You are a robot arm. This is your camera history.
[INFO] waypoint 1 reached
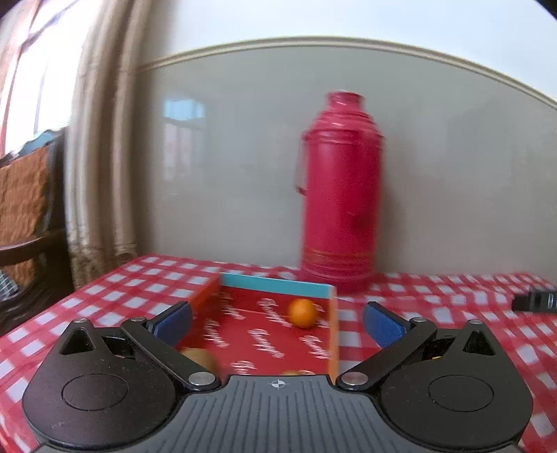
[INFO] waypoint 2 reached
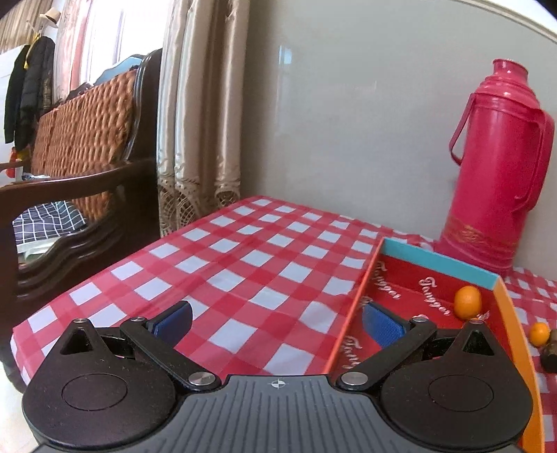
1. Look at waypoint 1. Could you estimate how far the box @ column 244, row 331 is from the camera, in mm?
331 mm
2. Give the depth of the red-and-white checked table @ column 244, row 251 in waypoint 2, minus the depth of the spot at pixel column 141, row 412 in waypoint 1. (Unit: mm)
311 mm
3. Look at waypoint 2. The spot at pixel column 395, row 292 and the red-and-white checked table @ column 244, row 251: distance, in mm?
206 mm
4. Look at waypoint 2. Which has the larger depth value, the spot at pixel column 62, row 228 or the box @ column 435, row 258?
the spot at pixel column 62, row 228
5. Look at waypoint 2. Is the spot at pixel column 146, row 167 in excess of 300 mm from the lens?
yes
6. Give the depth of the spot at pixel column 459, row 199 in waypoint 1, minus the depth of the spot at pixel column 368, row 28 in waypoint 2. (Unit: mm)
131 mm
